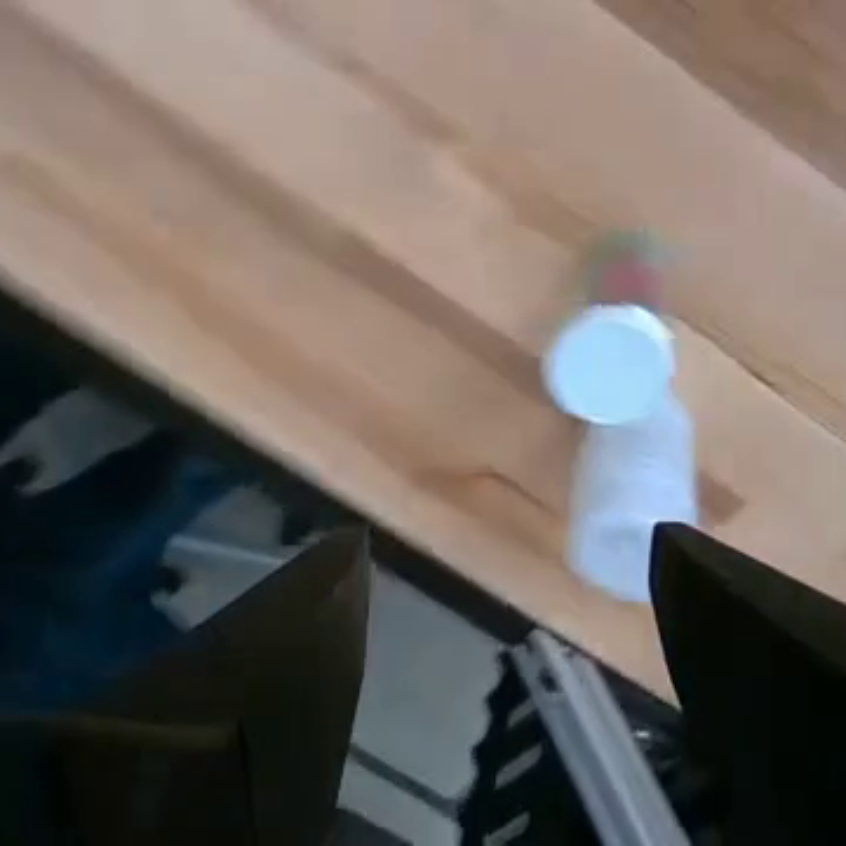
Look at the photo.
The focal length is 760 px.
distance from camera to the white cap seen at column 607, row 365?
17.2 centimeters.

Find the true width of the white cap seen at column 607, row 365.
2.9 centimeters.

